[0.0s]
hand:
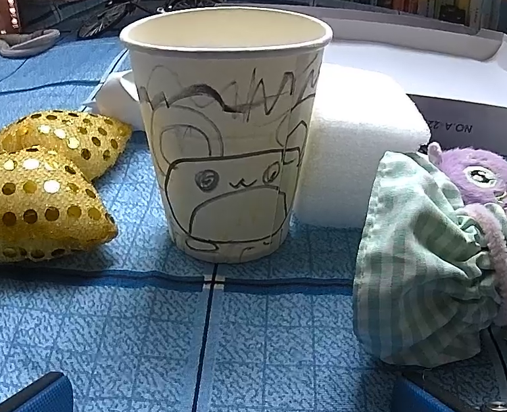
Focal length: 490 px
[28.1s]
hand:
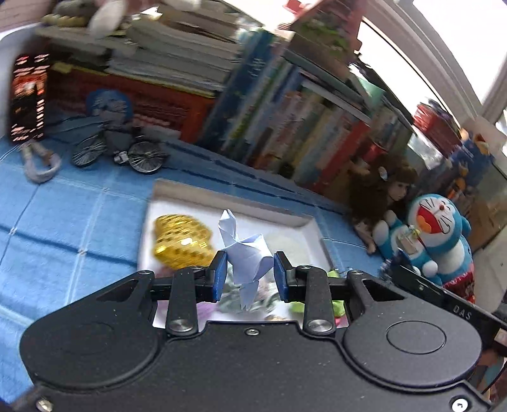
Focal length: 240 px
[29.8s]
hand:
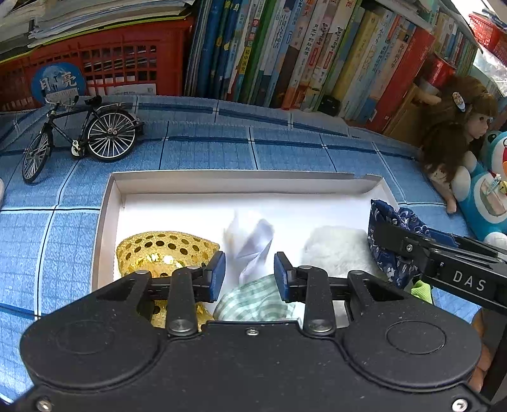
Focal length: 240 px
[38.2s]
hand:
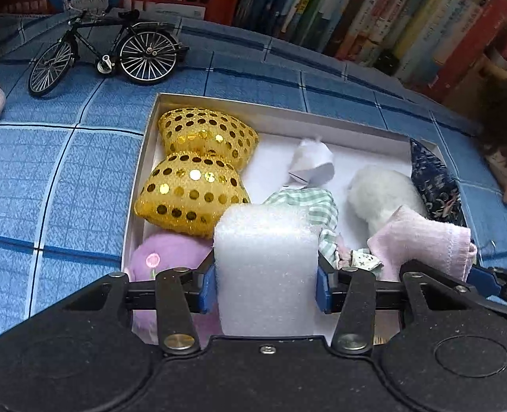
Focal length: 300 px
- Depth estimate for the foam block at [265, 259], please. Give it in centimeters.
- Approximately 12.4 centimeters.
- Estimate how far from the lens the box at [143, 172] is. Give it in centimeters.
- Approximately 19.4 centimeters.
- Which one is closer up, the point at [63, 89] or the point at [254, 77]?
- The point at [63, 89].
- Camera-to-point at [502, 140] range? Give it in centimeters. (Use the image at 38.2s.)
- Approximately 34.5 centimeters.
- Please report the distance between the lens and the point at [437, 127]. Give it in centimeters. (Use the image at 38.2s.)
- Approximately 36.8 centimeters.
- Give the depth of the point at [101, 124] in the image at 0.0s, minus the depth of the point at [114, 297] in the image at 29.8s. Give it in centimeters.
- 17.8 centimeters.
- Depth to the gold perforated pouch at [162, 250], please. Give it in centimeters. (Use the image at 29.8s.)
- Approximately 14.9 centimeters.
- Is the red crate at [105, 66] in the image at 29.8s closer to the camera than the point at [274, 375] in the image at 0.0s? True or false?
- False.
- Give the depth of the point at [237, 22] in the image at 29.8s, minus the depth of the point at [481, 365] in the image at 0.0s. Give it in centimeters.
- 6.8 centimeters.
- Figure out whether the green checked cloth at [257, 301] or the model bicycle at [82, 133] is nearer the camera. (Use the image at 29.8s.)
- The green checked cloth.
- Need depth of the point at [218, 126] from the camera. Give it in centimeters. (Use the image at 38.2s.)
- Approximately 21.5 centimeters.
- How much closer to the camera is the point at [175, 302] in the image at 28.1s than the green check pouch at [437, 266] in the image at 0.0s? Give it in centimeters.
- 6.8 centimeters.
